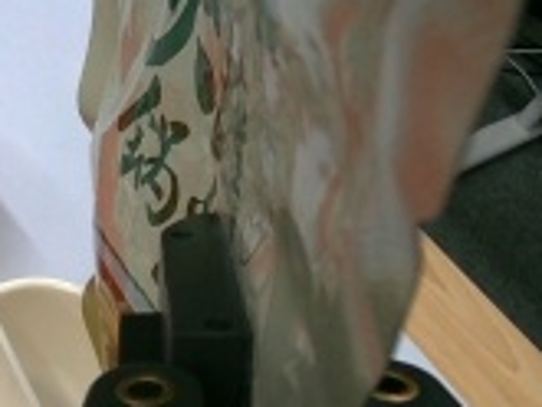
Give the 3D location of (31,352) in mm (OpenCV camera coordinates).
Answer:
(-78, 49, 222)

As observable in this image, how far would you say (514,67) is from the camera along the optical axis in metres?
1.833

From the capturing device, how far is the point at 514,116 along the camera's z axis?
5.496 feet

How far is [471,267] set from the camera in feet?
4.481

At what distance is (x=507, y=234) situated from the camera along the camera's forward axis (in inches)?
57.55

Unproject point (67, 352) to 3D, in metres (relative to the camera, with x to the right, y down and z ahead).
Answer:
(-0.066, 0.048, 0.223)

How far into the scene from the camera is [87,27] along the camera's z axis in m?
0.368

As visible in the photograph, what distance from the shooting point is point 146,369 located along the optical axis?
0.074 m

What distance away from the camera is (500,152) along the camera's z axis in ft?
5.216

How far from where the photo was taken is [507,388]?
0.341 metres

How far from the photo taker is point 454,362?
33.5cm
